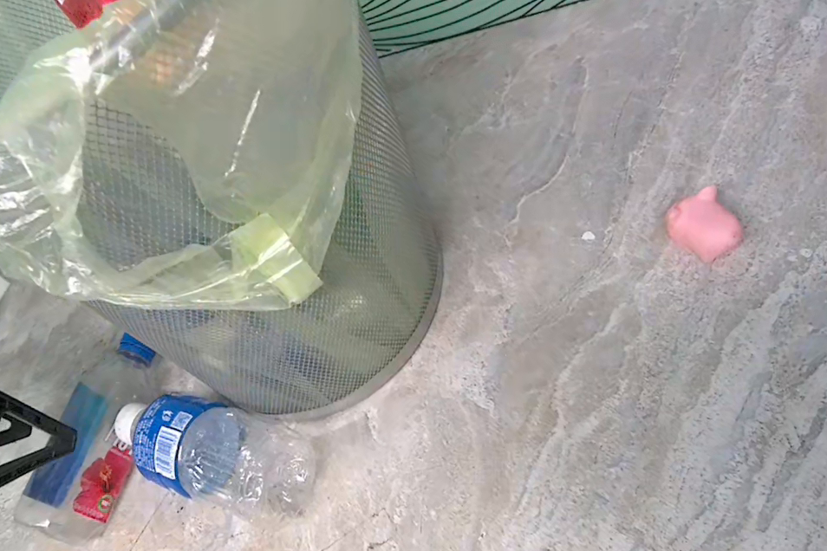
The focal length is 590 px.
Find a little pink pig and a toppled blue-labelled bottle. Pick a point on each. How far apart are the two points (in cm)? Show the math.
Little pink pig: at (701, 226), depth ≈ 35.7 cm
Toppled blue-labelled bottle: at (216, 454), depth ≈ 38.1 cm
Offset in the image plane ≈ 32.9 cm
Depth offset = 38.1 − 35.7 = 2.4 cm
Total distance = √(offset in the image plane² + depth offset²) = √(32.9² + 2.4²) = 33.0 cm
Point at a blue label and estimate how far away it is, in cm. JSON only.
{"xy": [170, 414], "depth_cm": 40.0}
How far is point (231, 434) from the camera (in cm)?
38.9
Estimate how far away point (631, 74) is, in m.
0.468
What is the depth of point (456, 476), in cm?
36.6
